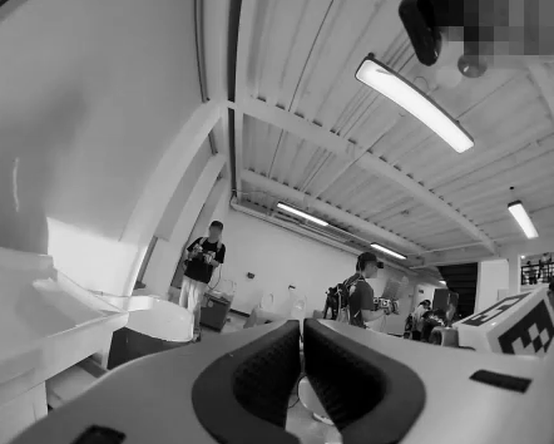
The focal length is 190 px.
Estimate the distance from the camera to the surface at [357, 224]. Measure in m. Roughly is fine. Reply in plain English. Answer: The surface at [357, 224] is at a depth of 3.4 m.
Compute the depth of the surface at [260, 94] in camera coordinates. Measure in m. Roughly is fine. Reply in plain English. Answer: Seen from the camera, the surface at [260, 94] lies at a depth of 1.8 m.
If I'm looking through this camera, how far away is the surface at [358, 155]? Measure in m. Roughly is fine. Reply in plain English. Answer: Along the camera's viewing axis, the surface at [358, 155] is 1.9 m out.
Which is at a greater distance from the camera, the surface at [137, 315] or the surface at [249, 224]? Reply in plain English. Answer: Of the surface at [137, 315] and the surface at [249, 224], the camera is farther from the surface at [249, 224].
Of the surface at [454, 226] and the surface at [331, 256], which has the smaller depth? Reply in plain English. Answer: Between the surface at [331, 256] and the surface at [454, 226], the nearer to the camera turns out to be the surface at [454, 226].
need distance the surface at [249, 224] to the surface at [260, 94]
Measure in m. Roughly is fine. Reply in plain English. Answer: From the surface at [249, 224] to the surface at [260, 94] it is 2.9 m.
